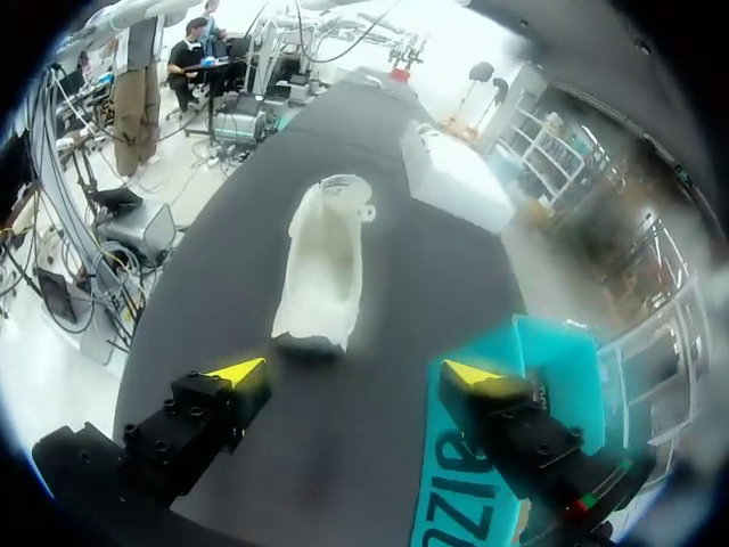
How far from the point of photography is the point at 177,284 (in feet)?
0.860

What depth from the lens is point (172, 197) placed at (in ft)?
3.978

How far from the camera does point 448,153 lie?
58.1 cm

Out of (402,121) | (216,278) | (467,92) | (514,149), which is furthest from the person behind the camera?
(514,149)

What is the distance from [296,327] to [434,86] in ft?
16.404

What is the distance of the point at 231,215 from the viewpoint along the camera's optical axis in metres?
0.353

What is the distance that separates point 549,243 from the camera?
8.638ft

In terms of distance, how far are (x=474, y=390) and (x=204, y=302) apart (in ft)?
1.006

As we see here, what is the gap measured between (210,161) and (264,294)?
1822 mm

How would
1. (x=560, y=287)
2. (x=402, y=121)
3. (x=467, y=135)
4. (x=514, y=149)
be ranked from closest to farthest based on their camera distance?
(x=402, y=121) < (x=560, y=287) < (x=514, y=149) < (x=467, y=135)

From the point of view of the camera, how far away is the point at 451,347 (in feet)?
1.137

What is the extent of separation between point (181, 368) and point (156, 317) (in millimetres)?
79

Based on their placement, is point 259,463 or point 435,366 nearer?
point 259,463

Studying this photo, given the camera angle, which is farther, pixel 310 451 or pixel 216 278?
pixel 216 278

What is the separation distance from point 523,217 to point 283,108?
3207 millimetres

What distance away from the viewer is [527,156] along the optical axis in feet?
9.579

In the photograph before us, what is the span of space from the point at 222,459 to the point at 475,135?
5541 mm

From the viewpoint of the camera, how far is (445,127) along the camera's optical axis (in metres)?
3.957

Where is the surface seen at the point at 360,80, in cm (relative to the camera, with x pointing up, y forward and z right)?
(162.9, 150.8, 3.5)

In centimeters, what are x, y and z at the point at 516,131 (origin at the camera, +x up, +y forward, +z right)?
(302.8, 350.7, 335.0)

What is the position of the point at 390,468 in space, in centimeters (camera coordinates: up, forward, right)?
(-23.5, 22.3, 4.1)

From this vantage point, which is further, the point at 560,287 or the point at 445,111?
the point at 445,111

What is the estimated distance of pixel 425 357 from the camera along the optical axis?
32.4 cm
